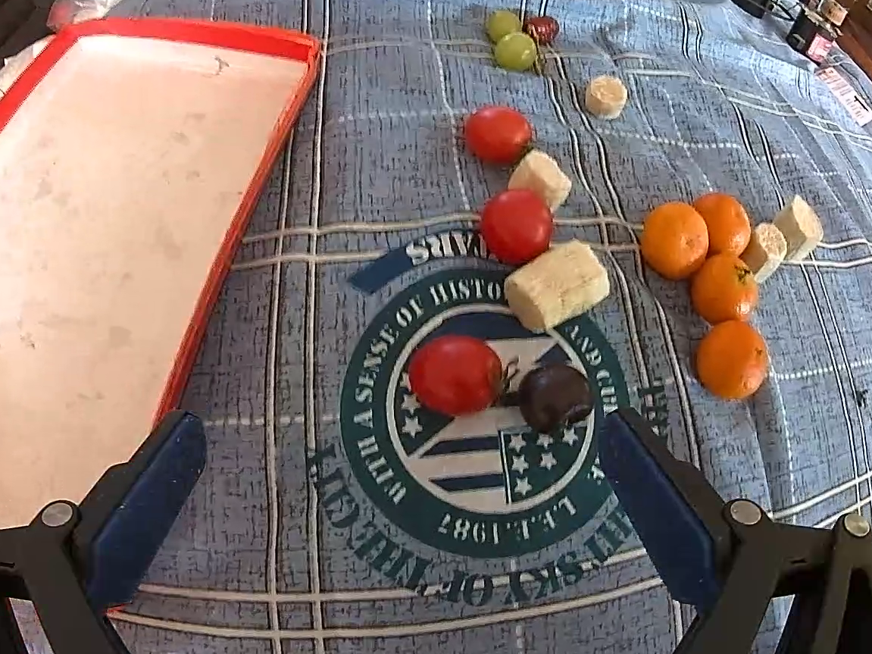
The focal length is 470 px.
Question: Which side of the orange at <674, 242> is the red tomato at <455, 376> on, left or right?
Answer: left

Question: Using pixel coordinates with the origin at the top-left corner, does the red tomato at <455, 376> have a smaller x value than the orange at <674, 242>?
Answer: yes

